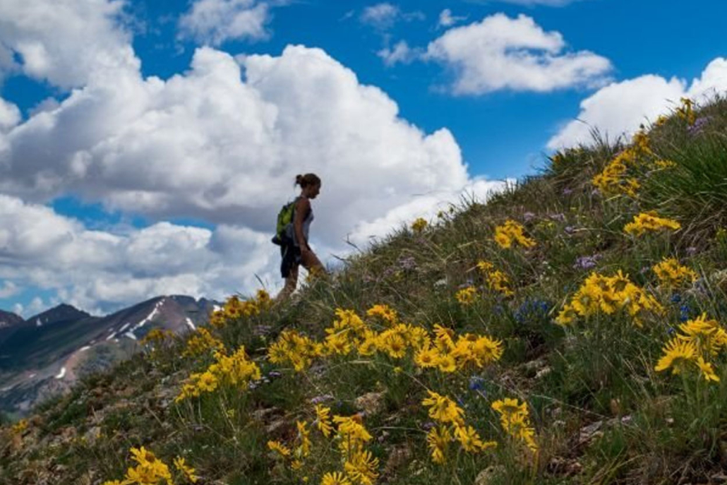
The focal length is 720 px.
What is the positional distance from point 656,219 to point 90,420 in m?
7.07

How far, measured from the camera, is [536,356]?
514cm

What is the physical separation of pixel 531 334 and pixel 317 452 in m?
2.07

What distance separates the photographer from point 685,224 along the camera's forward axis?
620 centimetres

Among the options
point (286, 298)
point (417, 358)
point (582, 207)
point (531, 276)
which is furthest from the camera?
point (286, 298)

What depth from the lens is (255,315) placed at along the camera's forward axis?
32.4 feet

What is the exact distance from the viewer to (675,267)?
470cm

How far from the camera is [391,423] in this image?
4.69 m

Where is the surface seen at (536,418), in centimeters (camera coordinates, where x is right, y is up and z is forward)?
(90, -91, 373)

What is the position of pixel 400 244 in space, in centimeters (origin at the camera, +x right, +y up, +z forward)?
(56, -3, 1083)

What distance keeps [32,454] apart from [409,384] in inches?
222

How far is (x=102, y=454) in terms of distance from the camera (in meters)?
6.80

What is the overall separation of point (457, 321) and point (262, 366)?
2105mm

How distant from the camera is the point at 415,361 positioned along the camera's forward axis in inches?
169

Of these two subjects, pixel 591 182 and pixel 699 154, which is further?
pixel 591 182

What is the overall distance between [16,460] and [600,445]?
7.83 meters

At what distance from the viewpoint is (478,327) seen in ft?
18.7

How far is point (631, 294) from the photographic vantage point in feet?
12.3

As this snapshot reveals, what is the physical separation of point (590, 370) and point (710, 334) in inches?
48.3

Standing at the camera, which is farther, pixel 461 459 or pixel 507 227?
pixel 507 227

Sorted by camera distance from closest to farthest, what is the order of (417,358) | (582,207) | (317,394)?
(417,358) < (317,394) < (582,207)

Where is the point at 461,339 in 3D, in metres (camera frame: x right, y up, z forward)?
(0.52, -0.51, 3.85)

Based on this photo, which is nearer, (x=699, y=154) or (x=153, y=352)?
(x=699, y=154)
